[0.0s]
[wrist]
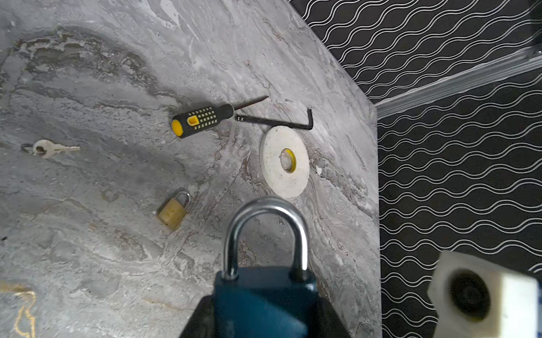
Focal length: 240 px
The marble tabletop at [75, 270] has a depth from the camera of 8.3 inches.
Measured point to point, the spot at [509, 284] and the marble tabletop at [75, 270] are 11.6 inches apart.
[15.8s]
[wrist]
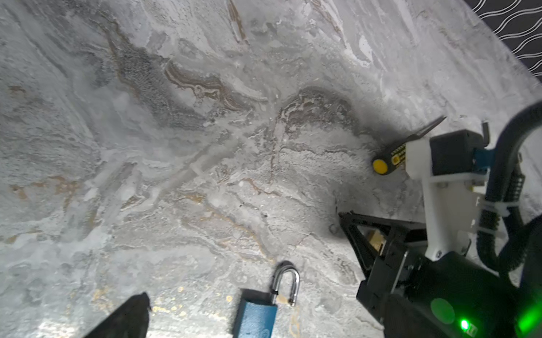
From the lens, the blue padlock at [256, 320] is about 8.8 inches away.
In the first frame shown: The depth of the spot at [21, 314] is 7.3 inches.
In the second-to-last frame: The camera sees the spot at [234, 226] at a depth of 3.4 inches.
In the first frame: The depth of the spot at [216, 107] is 12.6 inches.
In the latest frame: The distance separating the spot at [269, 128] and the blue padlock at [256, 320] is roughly 7.0 inches.
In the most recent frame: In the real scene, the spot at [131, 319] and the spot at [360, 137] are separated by 11.9 inches, point to point.
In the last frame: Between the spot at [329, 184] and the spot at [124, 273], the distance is 8.6 inches.
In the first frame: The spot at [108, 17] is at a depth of 10.4 inches.
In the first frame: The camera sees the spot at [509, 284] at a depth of 4.1 inches.
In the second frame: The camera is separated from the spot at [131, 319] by 3.2 inches.
